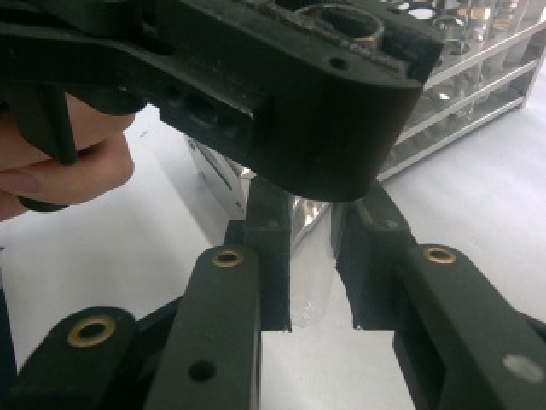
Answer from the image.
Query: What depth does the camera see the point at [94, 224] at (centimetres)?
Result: 26.5 cm.
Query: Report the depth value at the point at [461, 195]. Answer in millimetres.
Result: 237 mm.
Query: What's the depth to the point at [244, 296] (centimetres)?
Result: 6.2 cm.
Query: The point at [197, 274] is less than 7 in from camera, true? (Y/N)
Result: Y.
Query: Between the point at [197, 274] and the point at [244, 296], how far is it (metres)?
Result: 0.012 m.
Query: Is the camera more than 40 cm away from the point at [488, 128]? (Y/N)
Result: N.
